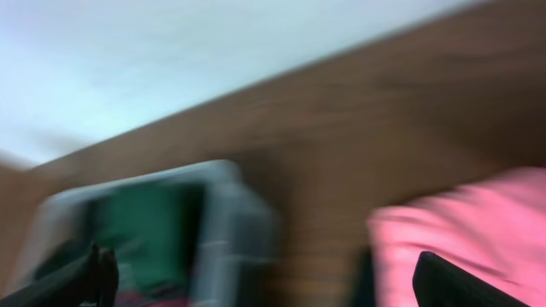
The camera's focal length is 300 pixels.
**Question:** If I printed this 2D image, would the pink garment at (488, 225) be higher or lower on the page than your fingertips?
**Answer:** higher

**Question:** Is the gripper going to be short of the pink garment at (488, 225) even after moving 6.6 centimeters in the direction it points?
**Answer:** yes

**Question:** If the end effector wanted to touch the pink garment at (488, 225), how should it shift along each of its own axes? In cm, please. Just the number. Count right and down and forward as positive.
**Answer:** +18.6, +7.9, +13.5

